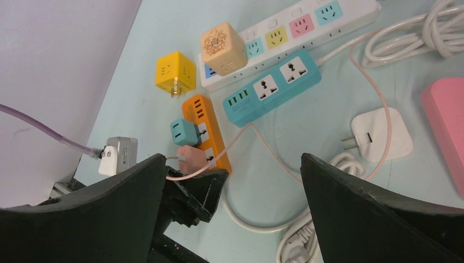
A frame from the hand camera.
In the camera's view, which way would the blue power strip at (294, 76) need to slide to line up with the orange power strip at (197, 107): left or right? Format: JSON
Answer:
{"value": "left"}
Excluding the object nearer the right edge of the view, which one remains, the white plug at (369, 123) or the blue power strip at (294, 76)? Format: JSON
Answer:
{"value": "the blue power strip"}
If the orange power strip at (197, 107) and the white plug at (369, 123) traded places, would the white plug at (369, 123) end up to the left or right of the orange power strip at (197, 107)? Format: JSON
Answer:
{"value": "left"}
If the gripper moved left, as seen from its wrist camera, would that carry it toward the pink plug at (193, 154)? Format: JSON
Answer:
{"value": "yes"}
